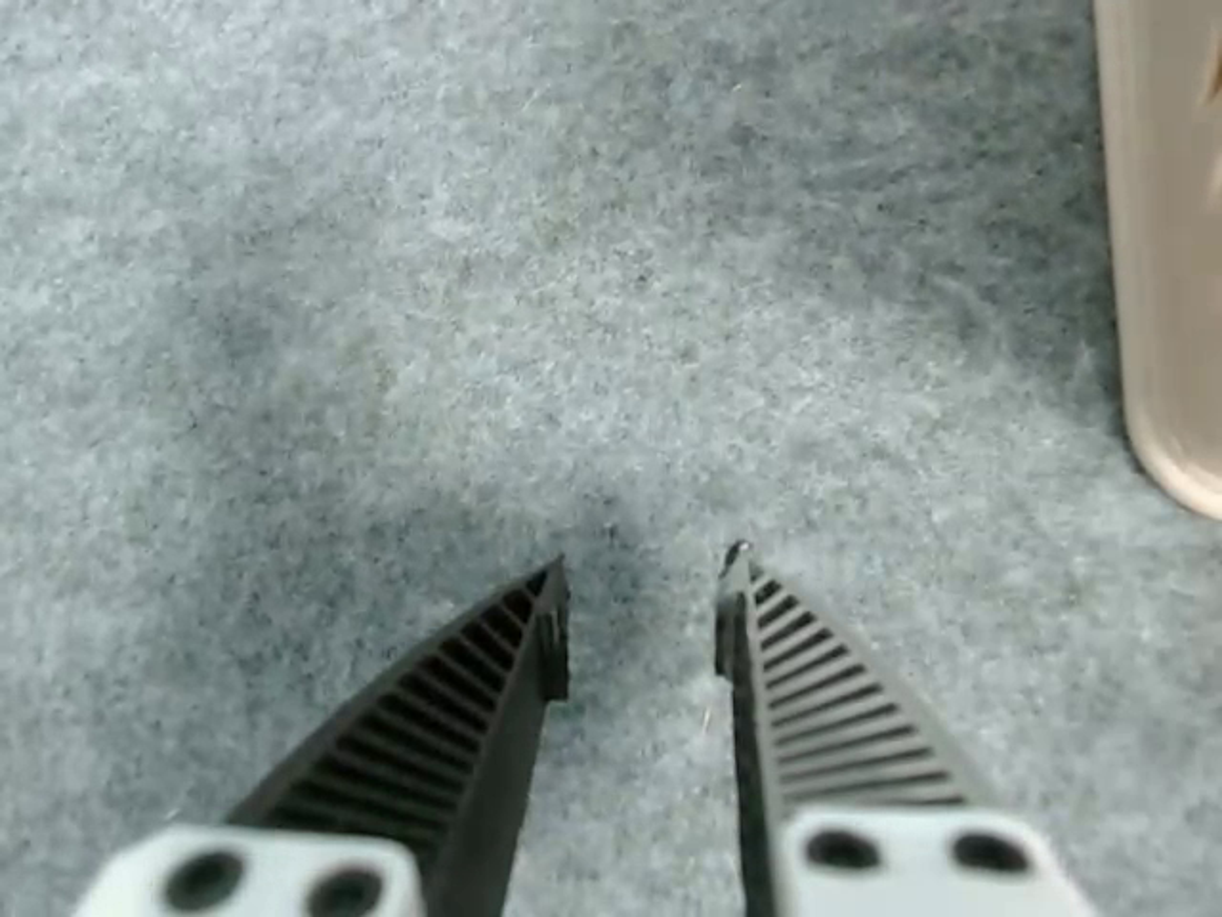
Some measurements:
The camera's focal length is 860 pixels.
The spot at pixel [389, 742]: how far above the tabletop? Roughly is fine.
65mm
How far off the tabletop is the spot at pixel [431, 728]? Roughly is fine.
61mm
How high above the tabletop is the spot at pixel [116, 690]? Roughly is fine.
0mm
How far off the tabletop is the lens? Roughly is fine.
153mm
